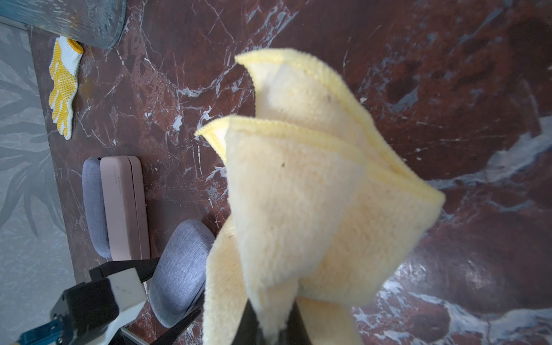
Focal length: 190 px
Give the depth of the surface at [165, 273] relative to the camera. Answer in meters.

It's roughly 0.226 m from the lens.

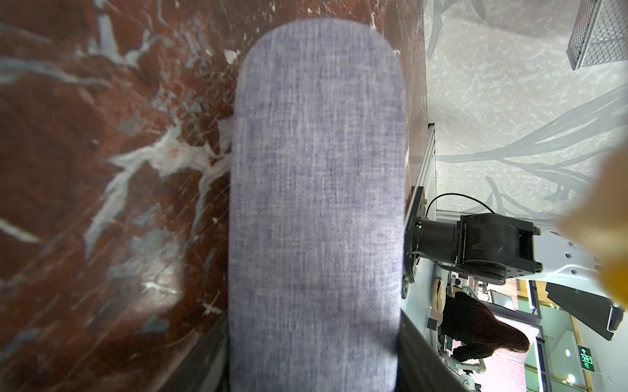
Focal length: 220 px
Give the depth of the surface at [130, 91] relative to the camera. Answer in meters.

It's roughly 0.065 m from the lens.

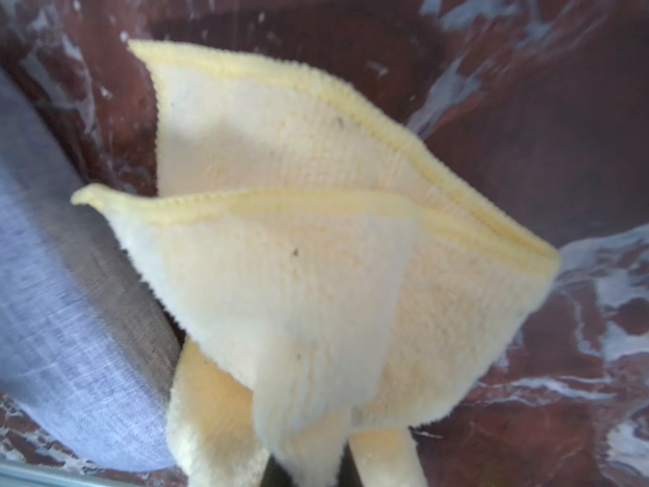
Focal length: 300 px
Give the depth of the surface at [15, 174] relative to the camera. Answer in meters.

It's roughly 0.076 m from the lens.

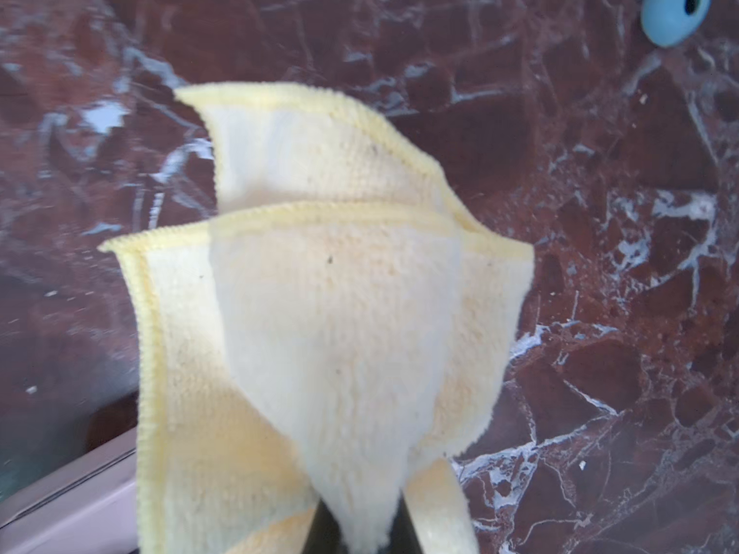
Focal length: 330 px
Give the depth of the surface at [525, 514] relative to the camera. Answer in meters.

It's roughly 0.266 m from the lens.

